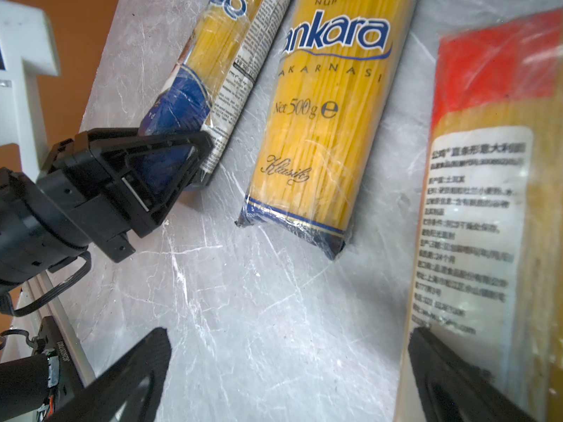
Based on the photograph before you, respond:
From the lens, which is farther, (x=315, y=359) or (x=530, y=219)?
(x=315, y=359)

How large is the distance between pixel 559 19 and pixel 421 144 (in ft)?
0.20

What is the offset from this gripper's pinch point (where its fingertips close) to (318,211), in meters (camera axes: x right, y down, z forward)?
(0.017, -0.048, 0.031)

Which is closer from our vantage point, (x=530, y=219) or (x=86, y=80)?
(x=530, y=219)

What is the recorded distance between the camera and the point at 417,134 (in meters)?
0.13

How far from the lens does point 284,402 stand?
0.505ft

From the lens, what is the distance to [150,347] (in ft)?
0.28

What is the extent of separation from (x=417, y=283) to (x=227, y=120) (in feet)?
0.59

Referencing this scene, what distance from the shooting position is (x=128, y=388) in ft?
0.24

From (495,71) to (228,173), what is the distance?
185mm

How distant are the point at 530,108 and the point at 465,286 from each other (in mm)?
66

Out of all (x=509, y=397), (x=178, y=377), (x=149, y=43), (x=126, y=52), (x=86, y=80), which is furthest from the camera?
(x=86, y=80)

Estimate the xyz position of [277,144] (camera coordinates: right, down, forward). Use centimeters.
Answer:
(-0.2, -3.8, 14.2)

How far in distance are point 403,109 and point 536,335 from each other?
113 mm

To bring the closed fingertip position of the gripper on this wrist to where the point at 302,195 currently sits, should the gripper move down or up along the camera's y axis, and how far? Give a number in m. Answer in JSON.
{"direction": "up", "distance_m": 0.056}

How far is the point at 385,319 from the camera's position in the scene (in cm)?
12.6

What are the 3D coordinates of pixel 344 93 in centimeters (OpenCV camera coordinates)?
(3.5, -6.1, 12.7)

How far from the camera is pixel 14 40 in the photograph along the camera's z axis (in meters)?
0.13

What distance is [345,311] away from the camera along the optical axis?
13.9 centimetres

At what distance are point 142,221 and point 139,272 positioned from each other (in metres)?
0.12

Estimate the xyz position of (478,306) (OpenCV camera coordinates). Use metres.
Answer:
(0.072, 0.032, 0.083)

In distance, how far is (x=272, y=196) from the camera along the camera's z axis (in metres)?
0.14

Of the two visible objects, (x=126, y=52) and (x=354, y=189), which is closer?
(x=354, y=189)

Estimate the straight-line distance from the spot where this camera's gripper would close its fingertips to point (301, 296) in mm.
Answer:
63

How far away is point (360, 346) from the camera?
132mm

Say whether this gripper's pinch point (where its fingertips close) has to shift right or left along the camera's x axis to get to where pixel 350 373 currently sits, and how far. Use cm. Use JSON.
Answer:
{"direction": "right", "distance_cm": 3.5}

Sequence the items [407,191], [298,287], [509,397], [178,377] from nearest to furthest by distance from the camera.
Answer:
[509,397] < [407,191] < [298,287] < [178,377]
